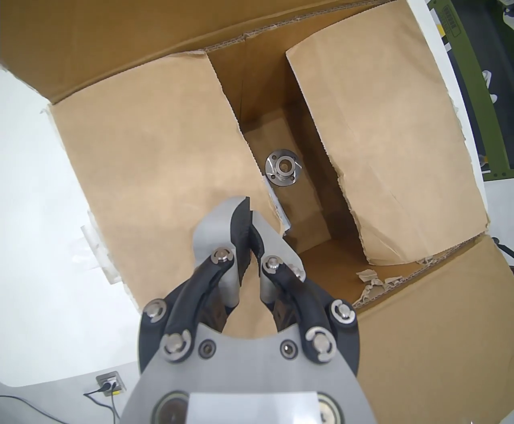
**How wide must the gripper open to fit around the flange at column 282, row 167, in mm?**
Roughly 58 mm.

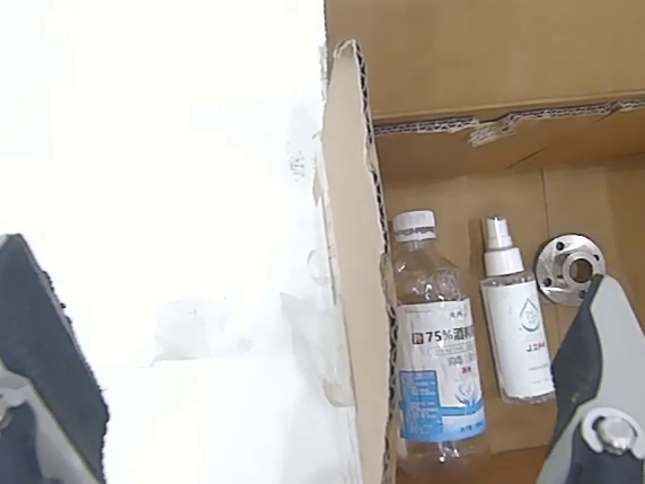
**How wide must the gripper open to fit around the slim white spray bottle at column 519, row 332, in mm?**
Roughly 40 mm.

